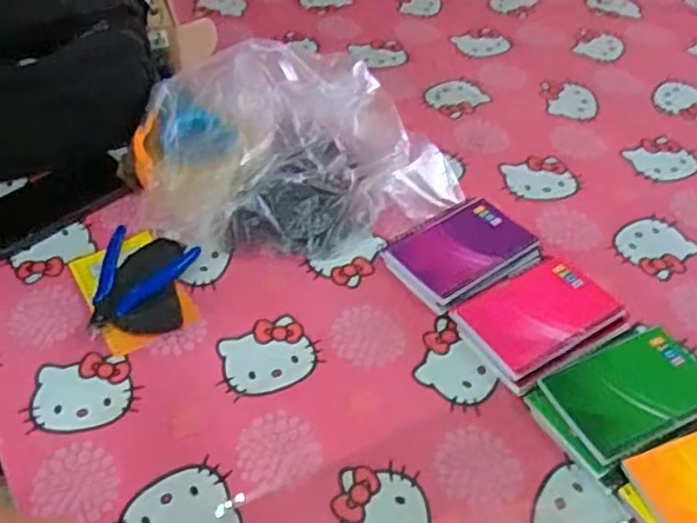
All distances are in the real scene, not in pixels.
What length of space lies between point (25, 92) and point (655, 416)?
2.177 feet

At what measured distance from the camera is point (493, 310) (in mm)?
598

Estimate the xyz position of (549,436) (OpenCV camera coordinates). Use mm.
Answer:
(158, 138, 523)

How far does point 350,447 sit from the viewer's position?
1.688 ft

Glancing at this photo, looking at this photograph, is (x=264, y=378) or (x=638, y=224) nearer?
(x=264, y=378)

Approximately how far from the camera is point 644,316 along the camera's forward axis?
0.61m

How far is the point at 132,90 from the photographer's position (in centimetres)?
75.2

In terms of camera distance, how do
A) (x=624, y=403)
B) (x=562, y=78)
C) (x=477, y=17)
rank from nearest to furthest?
(x=624, y=403)
(x=562, y=78)
(x=477, y=17)

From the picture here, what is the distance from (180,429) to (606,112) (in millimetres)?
639

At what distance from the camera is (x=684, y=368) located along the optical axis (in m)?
0.55

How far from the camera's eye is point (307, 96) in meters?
0.74

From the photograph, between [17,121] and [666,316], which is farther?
[17,121]

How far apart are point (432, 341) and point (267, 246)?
0.18 meters

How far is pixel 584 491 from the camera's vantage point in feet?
1.61

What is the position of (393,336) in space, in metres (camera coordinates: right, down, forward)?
(0.040, 0.067, 0.591)

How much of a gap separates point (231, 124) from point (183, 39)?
22.4 centimetres

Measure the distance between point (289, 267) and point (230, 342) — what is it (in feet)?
0.32

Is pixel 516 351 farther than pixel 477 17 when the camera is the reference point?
No

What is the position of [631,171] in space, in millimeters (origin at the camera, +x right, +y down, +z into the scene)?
(323, -103, 756)

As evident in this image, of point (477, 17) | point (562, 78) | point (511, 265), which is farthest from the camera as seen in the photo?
point (477, 17)

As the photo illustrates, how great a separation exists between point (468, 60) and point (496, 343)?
1.636ft

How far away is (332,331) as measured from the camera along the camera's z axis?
59.4cm

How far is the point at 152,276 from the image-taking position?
607mm
